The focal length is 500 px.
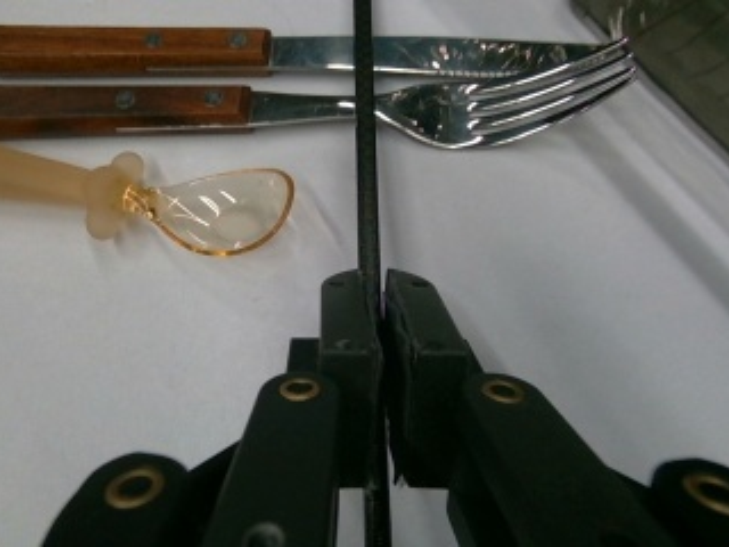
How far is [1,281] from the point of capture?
130mm

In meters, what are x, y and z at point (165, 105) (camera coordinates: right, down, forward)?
(-0.059, -0.049, 0.141)

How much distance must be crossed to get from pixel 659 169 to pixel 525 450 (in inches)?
4.58

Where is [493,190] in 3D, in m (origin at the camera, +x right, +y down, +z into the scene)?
(0.035, -0.023, 0.140)

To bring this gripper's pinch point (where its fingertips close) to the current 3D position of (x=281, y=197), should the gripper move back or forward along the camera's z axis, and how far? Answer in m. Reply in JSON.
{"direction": "forward", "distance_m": 0.019}

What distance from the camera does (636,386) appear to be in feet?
0.39

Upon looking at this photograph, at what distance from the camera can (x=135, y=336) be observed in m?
0.12

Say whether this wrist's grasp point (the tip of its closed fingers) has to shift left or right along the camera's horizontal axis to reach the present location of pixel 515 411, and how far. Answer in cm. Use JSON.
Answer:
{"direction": "right", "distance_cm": 2.0}

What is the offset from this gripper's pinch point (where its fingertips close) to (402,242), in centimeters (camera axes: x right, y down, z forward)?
(1.0, -1.5, 2.2)

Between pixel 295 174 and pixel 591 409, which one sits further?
pixel 295 174

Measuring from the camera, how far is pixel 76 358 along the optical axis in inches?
4.78

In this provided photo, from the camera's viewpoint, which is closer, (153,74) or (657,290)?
(657,290)

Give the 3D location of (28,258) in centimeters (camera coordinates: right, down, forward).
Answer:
(-9.6, -0.4, 13.3)

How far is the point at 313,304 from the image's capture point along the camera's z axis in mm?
129

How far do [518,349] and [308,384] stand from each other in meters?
0.07

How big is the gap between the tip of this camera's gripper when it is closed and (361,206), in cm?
2.5

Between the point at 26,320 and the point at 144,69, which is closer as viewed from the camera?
the point at 26,320

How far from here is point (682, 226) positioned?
5.38 inches

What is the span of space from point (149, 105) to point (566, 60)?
0.12 metres

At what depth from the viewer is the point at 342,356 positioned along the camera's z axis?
74 mm

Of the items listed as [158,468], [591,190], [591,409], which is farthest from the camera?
[591,190]

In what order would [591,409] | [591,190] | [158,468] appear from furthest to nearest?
[591,190]
[591,409]
[158,468]

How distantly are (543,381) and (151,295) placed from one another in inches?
3.99

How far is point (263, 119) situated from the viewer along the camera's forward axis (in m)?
0.14

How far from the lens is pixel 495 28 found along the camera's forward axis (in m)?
0.16

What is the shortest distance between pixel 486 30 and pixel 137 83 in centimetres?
11.3

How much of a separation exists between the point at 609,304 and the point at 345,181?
0.247ft
